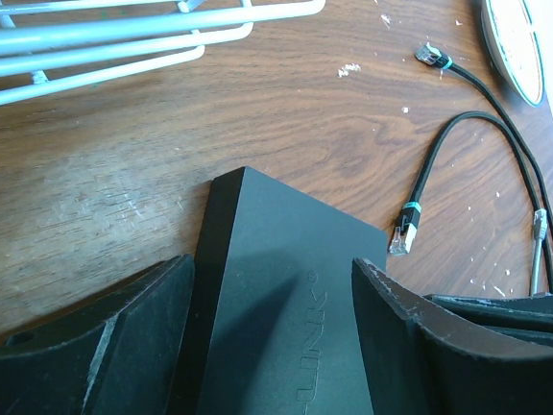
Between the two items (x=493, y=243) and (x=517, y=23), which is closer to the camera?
(x=493, y=243)

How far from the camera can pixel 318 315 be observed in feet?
0.54

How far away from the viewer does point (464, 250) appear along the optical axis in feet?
1.05

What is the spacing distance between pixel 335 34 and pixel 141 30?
19.9cm

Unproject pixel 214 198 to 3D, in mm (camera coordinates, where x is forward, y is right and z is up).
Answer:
(161, -26, 4)

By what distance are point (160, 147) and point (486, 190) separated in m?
0.34

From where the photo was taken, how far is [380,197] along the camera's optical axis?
0.822 ft

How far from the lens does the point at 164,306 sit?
113 millimetres

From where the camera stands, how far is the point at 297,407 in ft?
0.49

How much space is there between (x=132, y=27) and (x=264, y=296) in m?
0.10

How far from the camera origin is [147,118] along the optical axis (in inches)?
6.07

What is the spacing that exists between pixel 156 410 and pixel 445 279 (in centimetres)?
24.9

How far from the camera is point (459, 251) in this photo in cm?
31.4

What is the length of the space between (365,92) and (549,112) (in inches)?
21.86

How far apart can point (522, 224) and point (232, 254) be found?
0.42m

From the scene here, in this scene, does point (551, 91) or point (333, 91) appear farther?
point (551, 91)

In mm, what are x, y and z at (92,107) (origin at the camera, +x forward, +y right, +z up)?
(141, -69, 38)

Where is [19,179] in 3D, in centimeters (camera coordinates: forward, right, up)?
(12.3, -8.3, 0.9)

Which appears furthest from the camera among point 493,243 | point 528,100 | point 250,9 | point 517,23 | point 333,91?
point 517,23

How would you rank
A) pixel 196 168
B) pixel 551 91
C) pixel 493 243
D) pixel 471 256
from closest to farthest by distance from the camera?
pixel 196 168 < pixel 471 256 < pixel 493 243 < pixel 551 91

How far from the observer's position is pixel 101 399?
0.247ft

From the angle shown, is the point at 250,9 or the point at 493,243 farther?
the point at 493,243

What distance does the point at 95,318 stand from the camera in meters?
0.09
